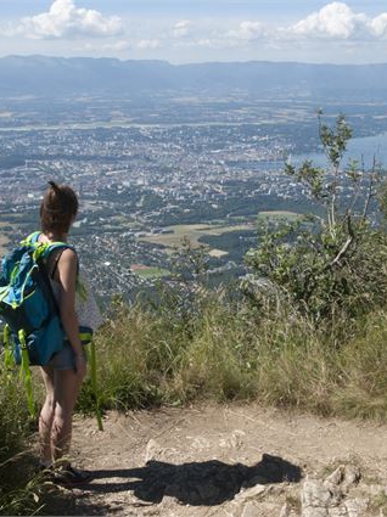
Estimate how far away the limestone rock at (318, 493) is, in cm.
329.9
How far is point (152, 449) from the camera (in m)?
4.086
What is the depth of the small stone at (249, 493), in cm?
351.0
